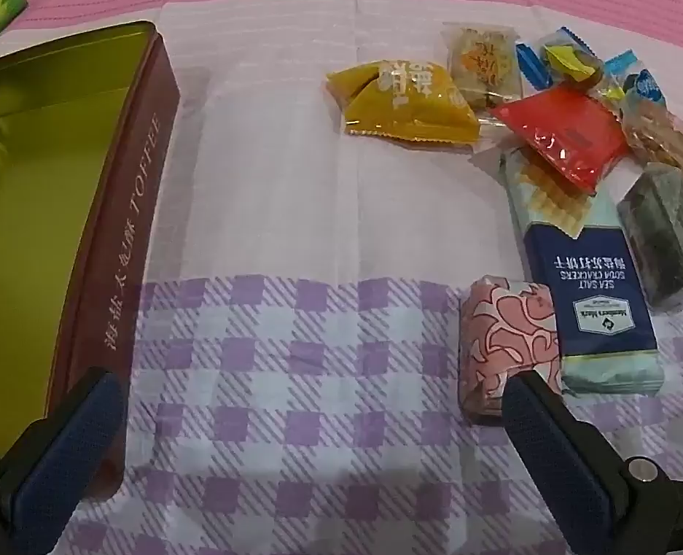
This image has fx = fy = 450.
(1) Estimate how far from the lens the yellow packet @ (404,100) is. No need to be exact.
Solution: approx. 22 cm
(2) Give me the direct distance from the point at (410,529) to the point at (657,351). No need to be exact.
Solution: approx. 13 cm
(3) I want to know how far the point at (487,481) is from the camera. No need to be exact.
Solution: approx. 16 cm
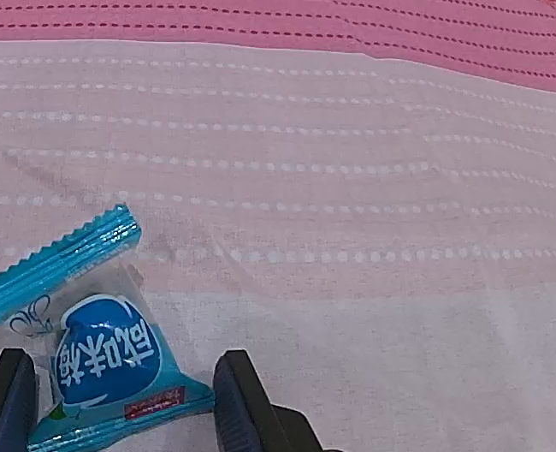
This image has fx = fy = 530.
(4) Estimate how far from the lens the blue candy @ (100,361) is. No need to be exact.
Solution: approx. 12 cm
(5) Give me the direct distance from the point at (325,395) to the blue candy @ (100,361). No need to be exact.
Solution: approx. 6 cm
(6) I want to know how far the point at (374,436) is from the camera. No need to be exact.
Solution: approx. 14 cm
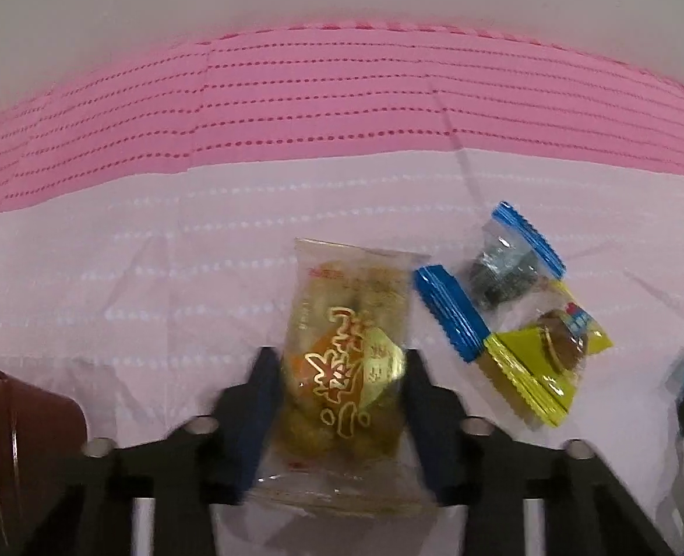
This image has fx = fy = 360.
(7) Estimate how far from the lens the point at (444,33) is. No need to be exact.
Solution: approx. 21 cm
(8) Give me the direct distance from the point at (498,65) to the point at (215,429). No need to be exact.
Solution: approx. 25 cm
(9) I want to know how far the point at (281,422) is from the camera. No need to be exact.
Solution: approx. 11 cm
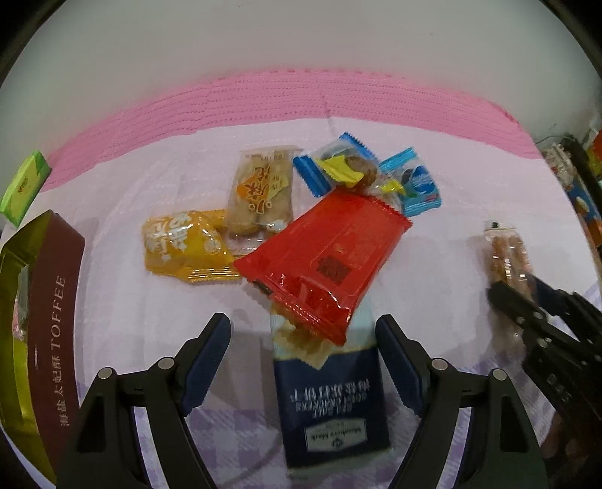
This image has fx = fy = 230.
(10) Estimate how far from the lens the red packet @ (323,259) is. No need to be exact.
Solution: approx. 11 cm
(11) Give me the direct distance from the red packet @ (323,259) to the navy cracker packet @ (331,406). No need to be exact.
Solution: approx. 7 cm
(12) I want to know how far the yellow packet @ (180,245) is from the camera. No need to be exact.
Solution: approx. 12 cm
